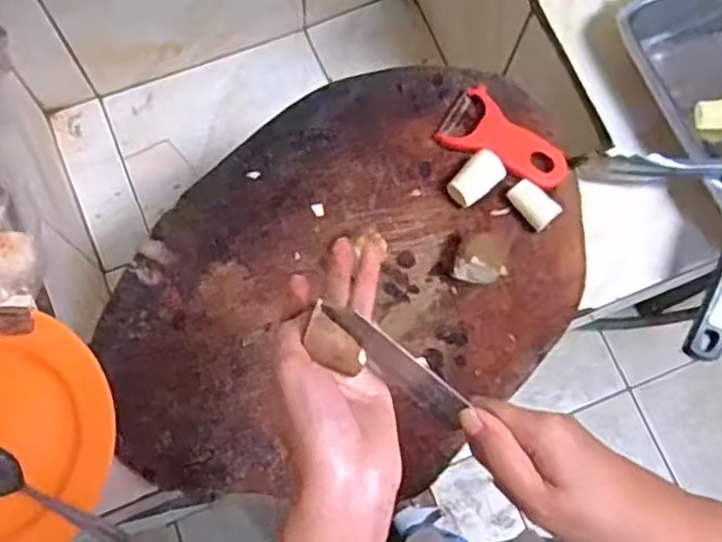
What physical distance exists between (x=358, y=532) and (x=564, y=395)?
112.7cm

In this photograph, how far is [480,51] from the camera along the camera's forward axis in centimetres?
87.3

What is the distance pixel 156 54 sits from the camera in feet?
3.057

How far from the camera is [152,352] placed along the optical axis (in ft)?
1.846

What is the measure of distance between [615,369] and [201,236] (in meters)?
1.012

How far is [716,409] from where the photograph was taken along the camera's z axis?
4.450 feet

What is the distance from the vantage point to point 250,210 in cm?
60.6

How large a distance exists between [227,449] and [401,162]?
0.924ft

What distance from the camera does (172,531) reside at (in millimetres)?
1240

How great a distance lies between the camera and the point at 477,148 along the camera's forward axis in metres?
0.619

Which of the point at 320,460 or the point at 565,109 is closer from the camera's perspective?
the point at 320,460

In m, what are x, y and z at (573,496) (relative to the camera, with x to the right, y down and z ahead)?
(0.102, 0.108, 0.340)

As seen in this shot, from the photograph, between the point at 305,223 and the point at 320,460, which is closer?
the point at 320,460

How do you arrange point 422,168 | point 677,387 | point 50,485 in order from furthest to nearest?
point 677,387 > point 422,168 > point 50,485

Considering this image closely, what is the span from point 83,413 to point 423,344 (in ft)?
0.913

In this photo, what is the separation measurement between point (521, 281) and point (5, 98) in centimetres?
55.6

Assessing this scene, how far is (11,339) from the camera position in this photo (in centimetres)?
56.1

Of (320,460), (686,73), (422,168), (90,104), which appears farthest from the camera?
(90,104)

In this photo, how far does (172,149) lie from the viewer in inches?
37.01

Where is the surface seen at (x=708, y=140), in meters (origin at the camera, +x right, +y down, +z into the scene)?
(0.318, -0.120, 0.655)

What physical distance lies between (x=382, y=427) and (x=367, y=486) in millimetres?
36

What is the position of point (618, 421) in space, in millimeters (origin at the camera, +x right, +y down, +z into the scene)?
(491, 286, 1350)

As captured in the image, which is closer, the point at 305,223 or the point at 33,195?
the point at 305,223
